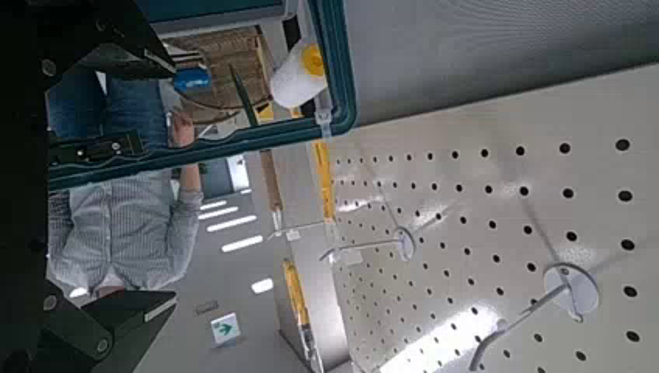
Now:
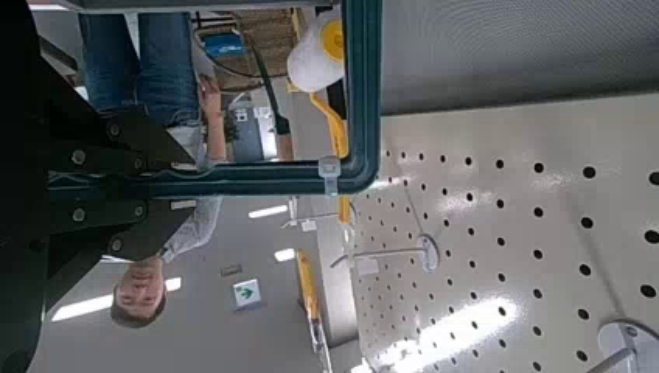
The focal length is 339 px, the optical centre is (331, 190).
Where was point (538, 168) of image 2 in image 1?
[484, 153]
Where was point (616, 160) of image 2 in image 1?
[537, 139]
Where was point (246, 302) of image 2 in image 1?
[225, 338]
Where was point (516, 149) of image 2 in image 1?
[466, 142]
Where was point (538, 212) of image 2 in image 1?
[488, 189]
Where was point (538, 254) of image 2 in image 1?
[492, 224]
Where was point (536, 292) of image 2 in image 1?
[495, 258]
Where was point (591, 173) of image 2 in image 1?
[521, 151]
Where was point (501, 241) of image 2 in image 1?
[463, 220]
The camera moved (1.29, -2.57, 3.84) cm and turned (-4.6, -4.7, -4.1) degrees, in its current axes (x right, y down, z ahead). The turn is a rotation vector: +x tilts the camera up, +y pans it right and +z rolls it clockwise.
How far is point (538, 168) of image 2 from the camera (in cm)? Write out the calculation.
In image 1: (484, 153)
Lens distortion: small
Corrected for the turn = (484, 153) rotated by (4.6, 4.7, 4.1) degrees = (524, 136)
Shift in y = 136 - 168 = -32 px
Pixels from centre = 136 - 190 = -54 px
Depth = (focal length * move down - pixels from centre * move ahead) / shift = (339 * (-2.57) - (-54) * 3.84) / (-32) = (-871.23 - (-207.36)) / (-32) = -663.87 / (-32) = 20.7 cm
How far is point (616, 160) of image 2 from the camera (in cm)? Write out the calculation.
In image 1: (537, 139)
Lens distortion: small
Corrected for the turn = (537, 139) rotated by (4.6, 4.7, 4.1) degrees = (585, 124)
Shift in y = 124 - 160 = -36 px
Pixels from centre = 124 - 190 = -66 px
Depth = (focal length * move down - pixels from centre * move ahead) / shift = (339 * (-2.57) - (-66) * 3.84) / (-36) = (-871.23 - (-253.44)) / (-36) = -617.79 / (-36) = 17.2 cm
